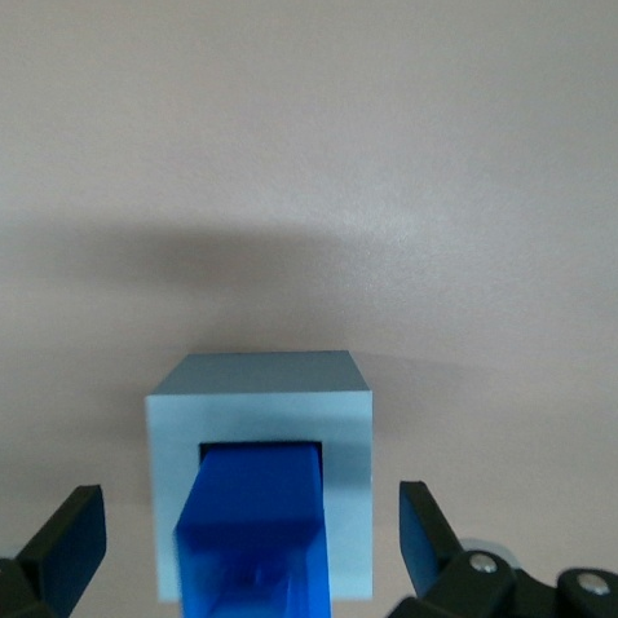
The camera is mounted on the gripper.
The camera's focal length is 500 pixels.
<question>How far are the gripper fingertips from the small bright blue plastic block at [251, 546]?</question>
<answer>about 2.0 centimetres</answer>
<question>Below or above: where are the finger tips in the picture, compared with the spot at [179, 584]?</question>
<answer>above</answer>
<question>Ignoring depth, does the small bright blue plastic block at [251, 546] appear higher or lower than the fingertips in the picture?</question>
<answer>lower</answer>
